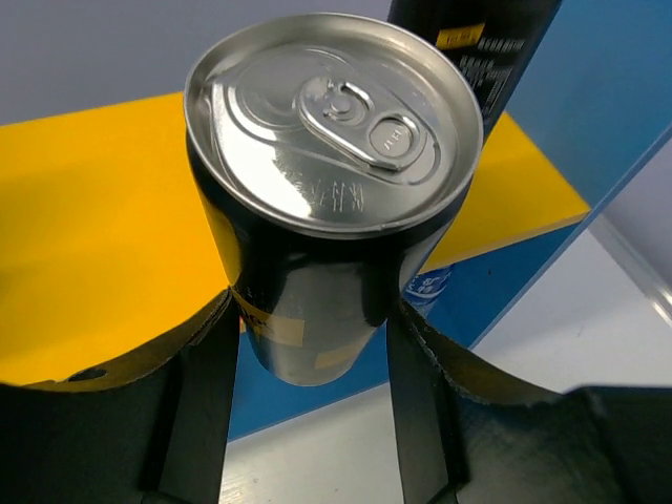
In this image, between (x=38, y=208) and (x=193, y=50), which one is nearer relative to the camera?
(x=38, y=208)

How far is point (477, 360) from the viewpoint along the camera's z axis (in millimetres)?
87

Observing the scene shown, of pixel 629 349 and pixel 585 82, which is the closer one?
pixel 585 82

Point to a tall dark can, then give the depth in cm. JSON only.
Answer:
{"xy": [330, 210], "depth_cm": 7.0}

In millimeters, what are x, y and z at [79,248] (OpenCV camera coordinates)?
(-148, -4, 236)

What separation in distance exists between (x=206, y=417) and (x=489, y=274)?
34.9cm

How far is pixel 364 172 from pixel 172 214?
0.678ft

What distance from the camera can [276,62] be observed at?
8.1 centimetres

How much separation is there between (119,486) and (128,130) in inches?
11.20

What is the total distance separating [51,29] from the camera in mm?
377

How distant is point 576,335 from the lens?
0.52 m

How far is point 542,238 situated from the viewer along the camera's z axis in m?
0.32

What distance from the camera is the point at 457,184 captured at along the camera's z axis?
7.5 cm

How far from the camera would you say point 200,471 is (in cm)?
9.3

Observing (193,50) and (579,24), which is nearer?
(579,24)

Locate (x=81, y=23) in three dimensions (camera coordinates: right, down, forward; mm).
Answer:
(-238, -217, 381)

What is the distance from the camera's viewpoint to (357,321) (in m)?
0.11

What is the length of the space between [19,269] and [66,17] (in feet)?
0.91
